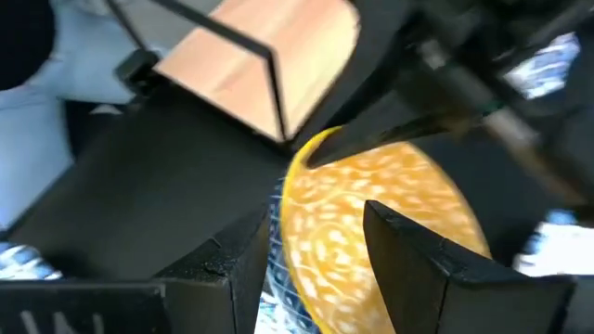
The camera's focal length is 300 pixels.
If I wanted my jaws lined up with the golden yellow bowl at (391,174), how far would I slide sideways? Answer: Right: 0.047 meters
How far forward is the golden yellow bowl at (391,174), measured from the fingertips along where the gripper points? Answer: 0.073 meters
